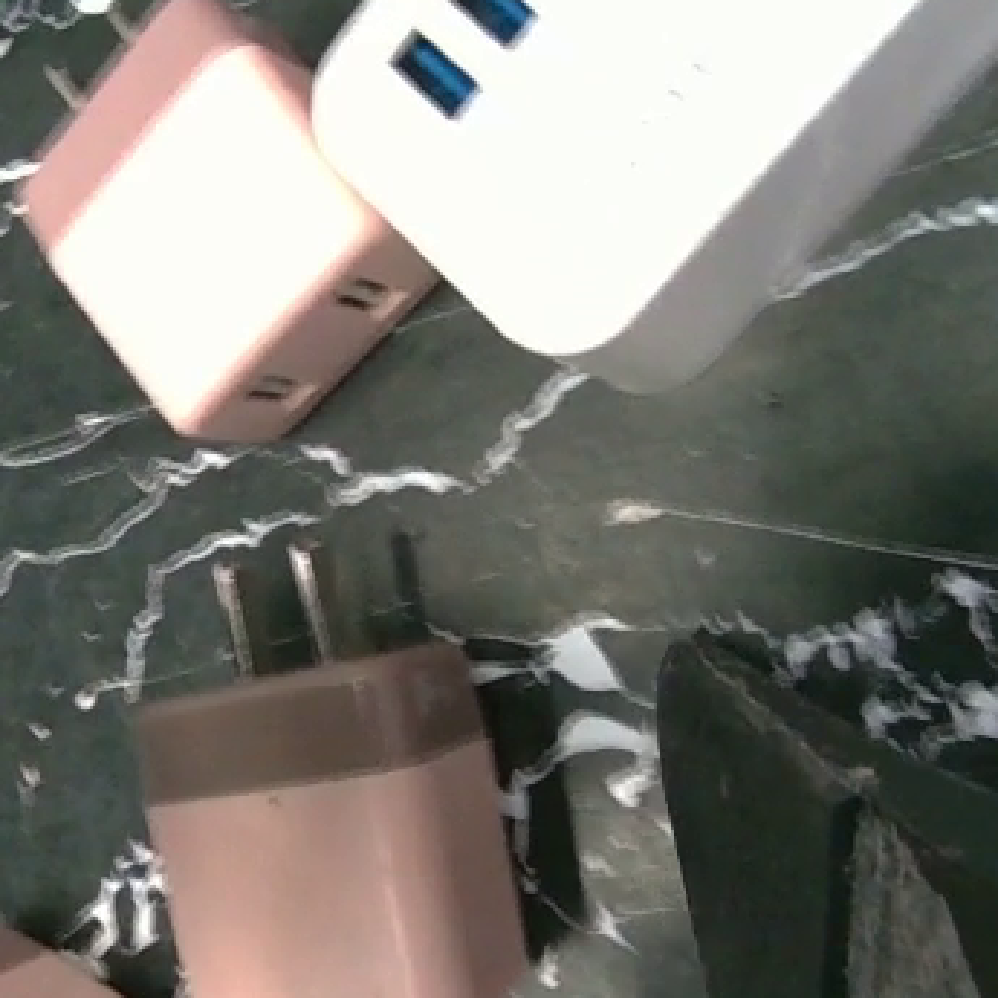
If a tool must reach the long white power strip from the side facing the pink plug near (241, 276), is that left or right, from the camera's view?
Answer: Left.
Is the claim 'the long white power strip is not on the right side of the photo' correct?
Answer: No.
